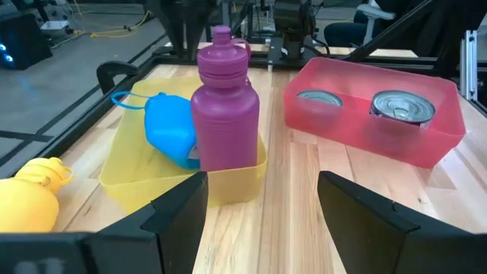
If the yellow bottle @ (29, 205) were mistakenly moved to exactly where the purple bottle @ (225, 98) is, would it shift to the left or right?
Right.
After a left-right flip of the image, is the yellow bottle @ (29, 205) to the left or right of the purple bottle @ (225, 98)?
Right.
